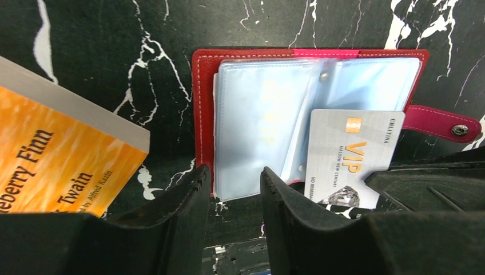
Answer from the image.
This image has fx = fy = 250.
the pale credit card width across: 2.1 inches.
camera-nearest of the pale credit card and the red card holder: The pale credit card.
